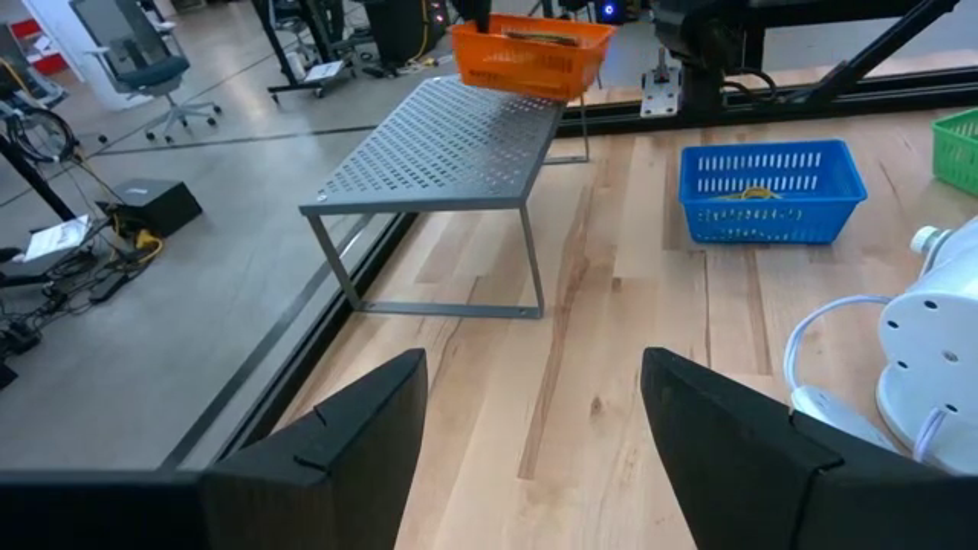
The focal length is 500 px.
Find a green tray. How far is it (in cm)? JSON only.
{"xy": [949, 147], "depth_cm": 47.3}
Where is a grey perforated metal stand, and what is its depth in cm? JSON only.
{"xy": [450, 158], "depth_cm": 46.6}
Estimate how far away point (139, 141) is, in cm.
426.4
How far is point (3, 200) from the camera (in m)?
3.573
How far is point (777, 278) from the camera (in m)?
0.443
